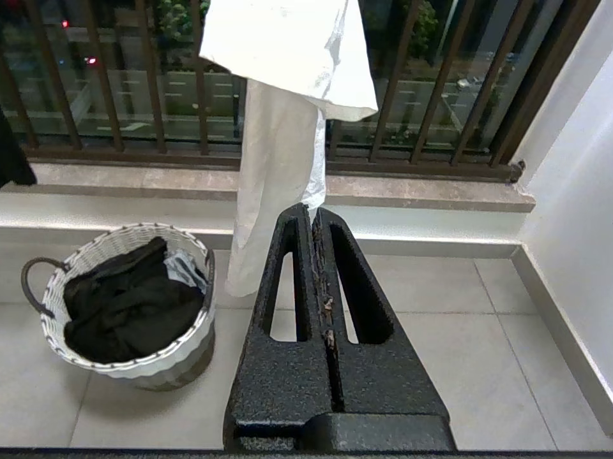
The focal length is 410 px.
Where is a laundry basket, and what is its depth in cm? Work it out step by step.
Pixel: (164, 370)
Edge pixels: (33, 306), (212, 306)
Span in the image = 212 - 33 = 179 px
Actual span ≈ 37.2 cm
Distance = focal length × actual span / span in the image = 410 × 37.2 / 179 = 85.2 cm
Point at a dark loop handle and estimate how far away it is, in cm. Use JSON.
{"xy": [36, 260], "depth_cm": 86.4}
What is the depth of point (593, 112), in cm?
105.5
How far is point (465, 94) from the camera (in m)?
1.187
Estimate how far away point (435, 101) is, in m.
1.170
